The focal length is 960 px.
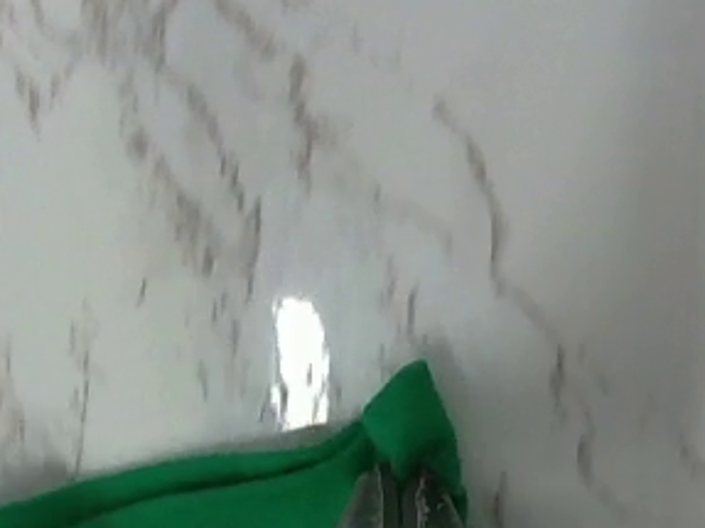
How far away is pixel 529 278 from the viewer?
14.5 centimetres

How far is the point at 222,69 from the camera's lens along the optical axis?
0.154m

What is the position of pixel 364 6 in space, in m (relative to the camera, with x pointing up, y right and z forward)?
(0.038, 0.002, 0.147)

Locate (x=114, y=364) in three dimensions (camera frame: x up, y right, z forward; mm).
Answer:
(-17, -40, 165)

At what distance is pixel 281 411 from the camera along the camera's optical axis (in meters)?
0.158

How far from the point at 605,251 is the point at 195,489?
0.257ft

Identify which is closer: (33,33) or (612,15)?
(612,15)

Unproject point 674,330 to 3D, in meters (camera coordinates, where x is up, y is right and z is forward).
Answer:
(-0.010, 0.048, 0.140)

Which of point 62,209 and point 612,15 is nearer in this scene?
point 612,15

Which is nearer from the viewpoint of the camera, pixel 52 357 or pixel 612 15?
pixel 612 15

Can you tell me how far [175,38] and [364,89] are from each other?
3.1cm

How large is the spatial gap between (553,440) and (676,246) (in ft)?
0.115

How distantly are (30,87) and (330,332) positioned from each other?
0.208ft

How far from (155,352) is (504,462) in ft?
0.200

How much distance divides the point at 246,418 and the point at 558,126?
0.069 m

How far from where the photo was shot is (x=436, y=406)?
0.488 ft

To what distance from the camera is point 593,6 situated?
0.453 feet

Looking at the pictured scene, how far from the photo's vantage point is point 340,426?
15.5cm

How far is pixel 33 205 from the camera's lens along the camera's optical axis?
0.544 ft

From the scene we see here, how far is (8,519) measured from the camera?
6.75 inches

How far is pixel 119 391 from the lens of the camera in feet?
0.543
